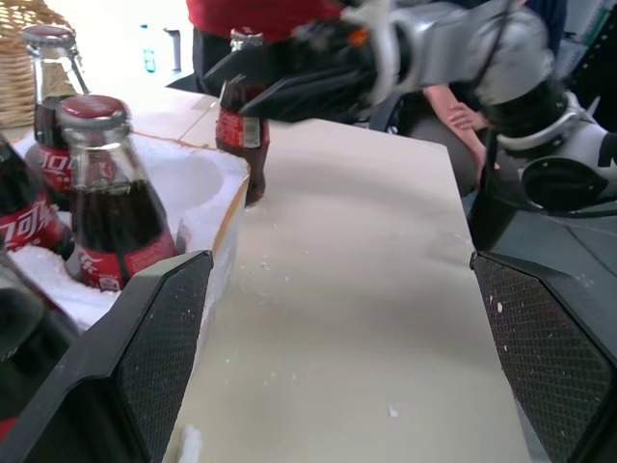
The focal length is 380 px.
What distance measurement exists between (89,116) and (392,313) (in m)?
0.274

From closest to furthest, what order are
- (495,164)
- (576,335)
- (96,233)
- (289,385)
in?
(576,335) < (96,233) < (289,385) < (495,164)

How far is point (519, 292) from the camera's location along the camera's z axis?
0.267 feet

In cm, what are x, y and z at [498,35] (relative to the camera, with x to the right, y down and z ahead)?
(14.0, -14.6, 27.8)

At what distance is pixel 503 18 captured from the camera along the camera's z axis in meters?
0.275

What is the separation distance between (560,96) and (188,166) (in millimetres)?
305

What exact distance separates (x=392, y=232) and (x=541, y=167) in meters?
0.162

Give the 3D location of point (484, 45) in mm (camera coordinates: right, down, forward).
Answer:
(132, -141, 283)

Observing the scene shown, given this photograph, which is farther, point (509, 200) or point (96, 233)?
point (509, 200)

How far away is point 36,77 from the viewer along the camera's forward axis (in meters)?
0.243

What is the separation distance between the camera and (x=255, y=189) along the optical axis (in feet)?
1.418

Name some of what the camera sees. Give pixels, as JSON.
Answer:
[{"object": "sixth bottle", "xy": [243, 121]}]

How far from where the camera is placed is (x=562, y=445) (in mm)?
66

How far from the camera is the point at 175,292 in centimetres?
7.9

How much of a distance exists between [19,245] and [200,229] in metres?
0.098

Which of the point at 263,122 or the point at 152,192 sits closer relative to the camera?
the point at 152,192

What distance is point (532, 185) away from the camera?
13.49 inches

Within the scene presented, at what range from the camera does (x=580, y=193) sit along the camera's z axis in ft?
1.068
